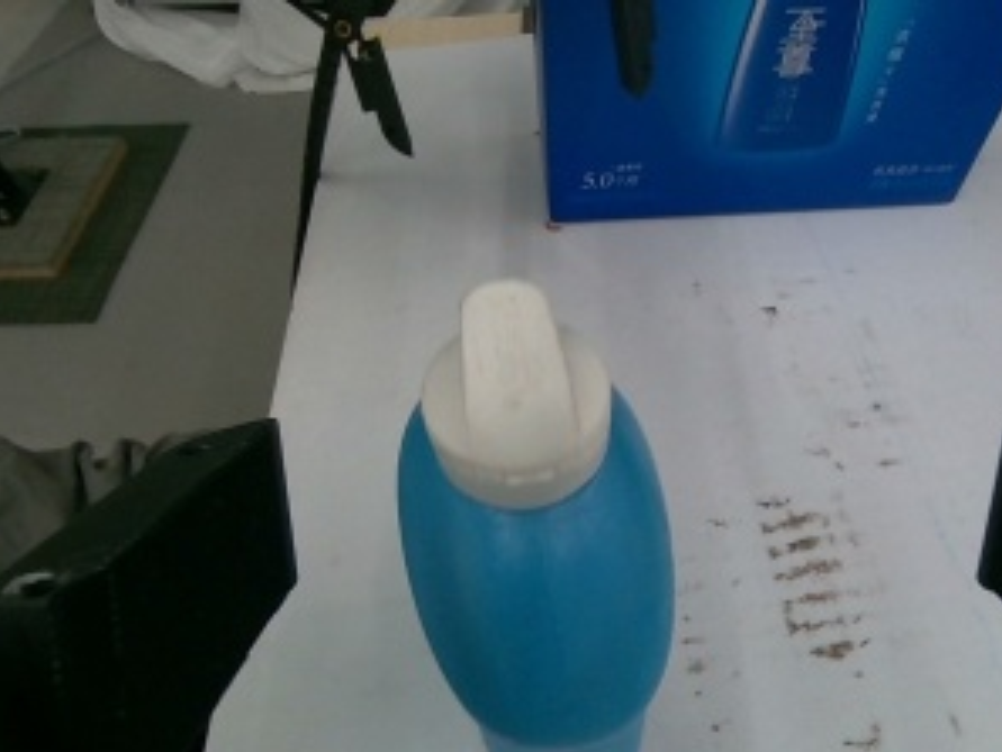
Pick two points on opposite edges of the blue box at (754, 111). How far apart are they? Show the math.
Physical size ~ 24.3 cm
Edge pixels: (541, 111), (1000, 111)
Size in pixels = 1000 - 541 = 459 px
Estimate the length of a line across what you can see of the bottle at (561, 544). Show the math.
Physical size ~ 5.0 cm
Edge pixels: (403, 544), (669, 544)
Size in pixels = 669 - 403 = 266 px
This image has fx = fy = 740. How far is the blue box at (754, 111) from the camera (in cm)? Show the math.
Distance = focal length * physical size / size in pixels = 740 * 24.3 / 459 = 39.2 cm
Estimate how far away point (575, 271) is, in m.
0.41
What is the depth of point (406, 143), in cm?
28.6
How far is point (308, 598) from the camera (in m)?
0.30
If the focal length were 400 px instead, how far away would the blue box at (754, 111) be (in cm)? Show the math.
Distance = focal length * physical size / size in pixels = 400 * 24.3 / 459 = 21.2 cm
